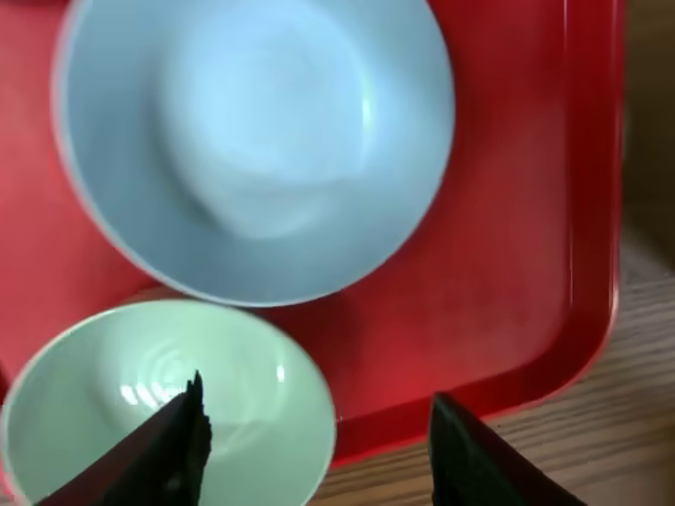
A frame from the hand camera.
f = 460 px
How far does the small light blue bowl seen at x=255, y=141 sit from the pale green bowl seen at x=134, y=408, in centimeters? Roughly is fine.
13 cm

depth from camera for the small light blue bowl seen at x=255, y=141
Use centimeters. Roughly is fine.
18 cm

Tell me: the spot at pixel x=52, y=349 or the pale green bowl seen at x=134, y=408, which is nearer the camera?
the spot at pixel x=52, y=349

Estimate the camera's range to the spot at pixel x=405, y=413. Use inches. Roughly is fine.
9 in

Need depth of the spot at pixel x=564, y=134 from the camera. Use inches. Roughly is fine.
8 in

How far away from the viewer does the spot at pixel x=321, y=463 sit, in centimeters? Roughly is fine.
19 cm

